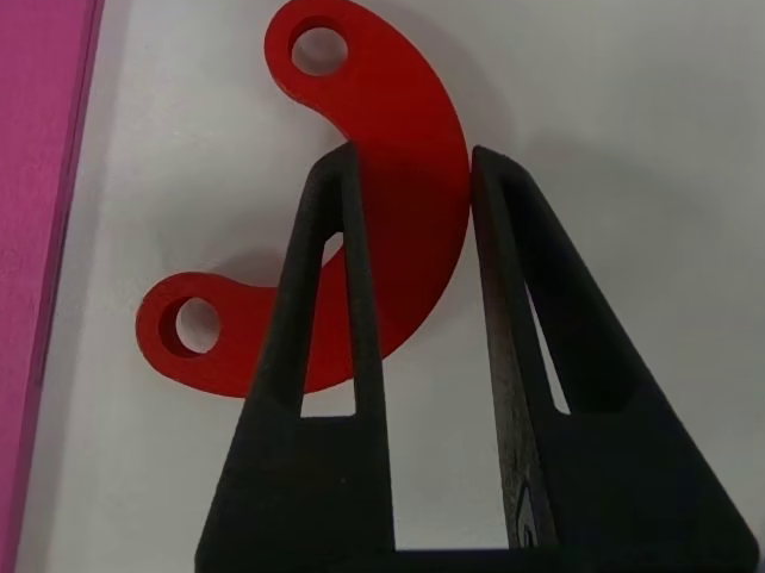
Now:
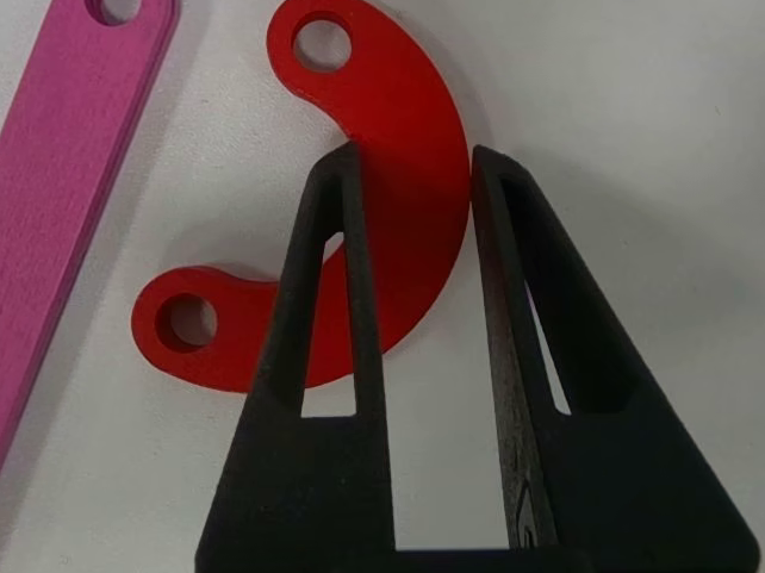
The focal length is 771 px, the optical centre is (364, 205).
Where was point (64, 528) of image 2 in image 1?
[106, 483]
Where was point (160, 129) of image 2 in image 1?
[113, 82]
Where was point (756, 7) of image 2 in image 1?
out of view
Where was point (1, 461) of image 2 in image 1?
[32, 431]
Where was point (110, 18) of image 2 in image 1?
out of view
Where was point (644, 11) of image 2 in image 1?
out of view
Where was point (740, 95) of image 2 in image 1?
out of view
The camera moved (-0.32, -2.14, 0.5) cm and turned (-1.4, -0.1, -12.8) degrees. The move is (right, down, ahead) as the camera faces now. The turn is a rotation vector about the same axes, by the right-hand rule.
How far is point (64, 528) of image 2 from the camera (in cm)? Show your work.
Match in image 1: (106, 483)
Lens distortion: small
Corrected for the turn = (106, 483) rotated by (1.4, 0.1, 12.8) degrees = (57, 399)
Parallax in y = 399 - 528 = -129 px
Pixels from centre = 399 - 205 = 194 px
Depth = (focal length * move down - pixels from centre * move ahead) / parallax = (771 * (-2.14) - 194 * 0.5) / (-129) = (-1649.94 - 97) / (-129) = -1746.94 / (-129) = 13.5 cm
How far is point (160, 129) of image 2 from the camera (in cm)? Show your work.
Match in image 1: (113, 82)
Lens distortion: small
Corrected for the turn = (113, 82) rotated by (1.4, 0.1, 12.8) degrees = (149, 10)
Parallax in y = 10 - 129 = -119 px
Pixels from centre = 10 - 205 = -195 px
Depth = (focal length * move down - pixels from centre * move ahead) / parallax = (771 * (-2.14) - (-195) * 0.5) / (-119) = (-1649.94 - (-97.5)) / (-119) = -1552.44 / (-119) = 13.0 cm
